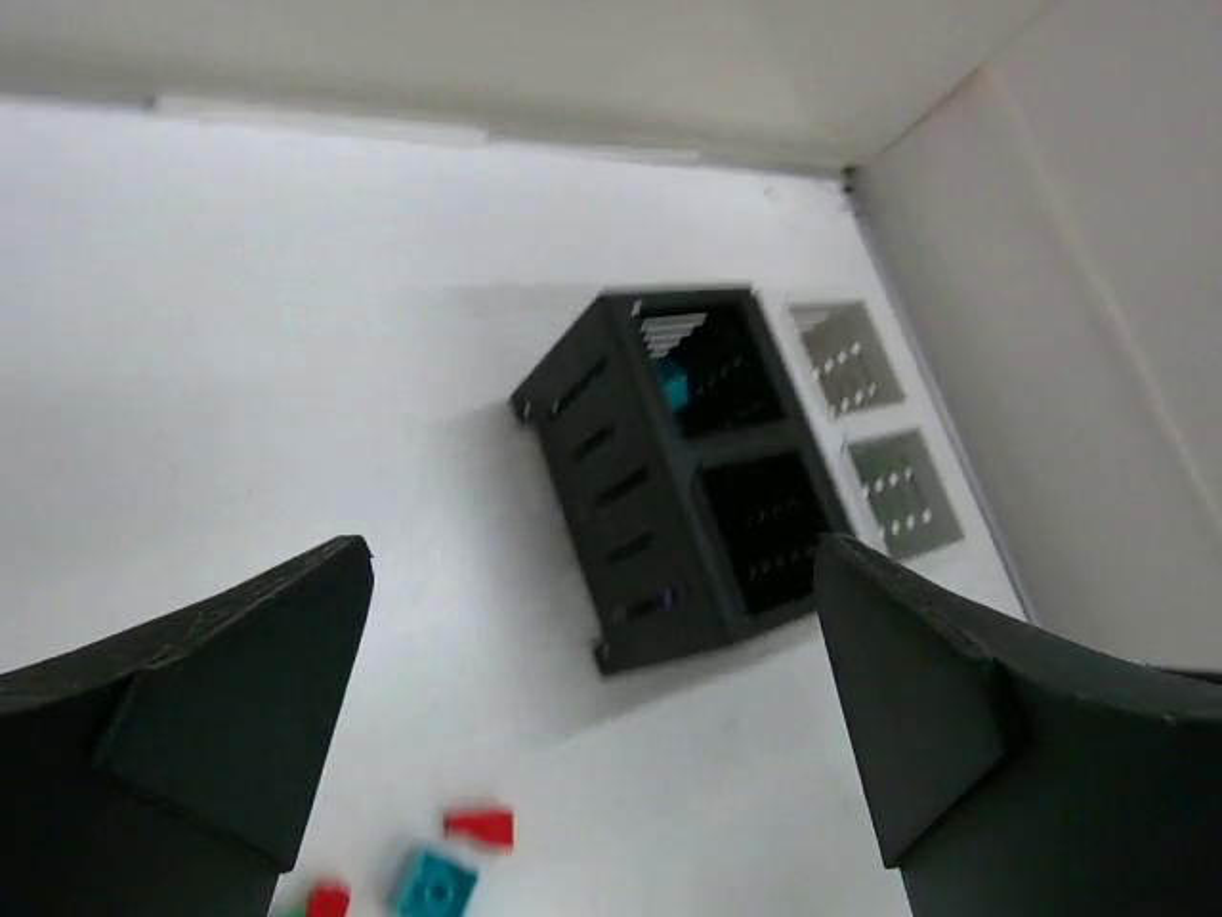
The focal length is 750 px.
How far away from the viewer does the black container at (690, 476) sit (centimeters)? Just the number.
36.8
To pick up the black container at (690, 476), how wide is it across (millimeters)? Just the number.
148
